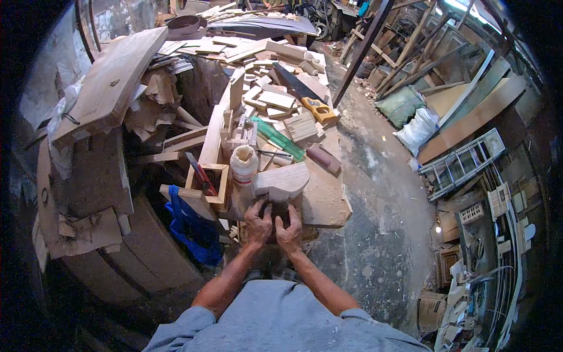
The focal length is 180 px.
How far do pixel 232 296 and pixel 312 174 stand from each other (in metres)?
0.47

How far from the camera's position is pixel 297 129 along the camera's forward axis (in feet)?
2.14

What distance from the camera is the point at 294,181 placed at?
0.50 metres

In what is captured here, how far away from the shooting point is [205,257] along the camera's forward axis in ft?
1.91

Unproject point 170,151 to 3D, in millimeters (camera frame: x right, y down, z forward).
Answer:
(-533, -140, 697)

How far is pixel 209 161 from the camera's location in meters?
0.49

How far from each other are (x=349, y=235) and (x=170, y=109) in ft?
5.42

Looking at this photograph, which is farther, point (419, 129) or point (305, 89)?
point (419, 129)

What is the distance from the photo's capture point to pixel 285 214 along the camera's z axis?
1.787 feet

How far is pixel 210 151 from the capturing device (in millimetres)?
502

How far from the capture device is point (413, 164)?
2036mm

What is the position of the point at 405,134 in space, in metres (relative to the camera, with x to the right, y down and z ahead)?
(1.634, -0.645, 2.017)

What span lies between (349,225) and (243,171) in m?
1.39

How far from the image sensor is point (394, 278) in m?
1.40

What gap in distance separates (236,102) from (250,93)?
0.15 metres

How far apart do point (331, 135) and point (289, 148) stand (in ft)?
0.67

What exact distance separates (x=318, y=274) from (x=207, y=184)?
0.38 meters

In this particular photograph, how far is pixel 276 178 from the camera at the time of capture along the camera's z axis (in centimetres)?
49.7

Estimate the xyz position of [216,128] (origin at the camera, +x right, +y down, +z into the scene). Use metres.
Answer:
(-0.223, -0.173, 0.536)
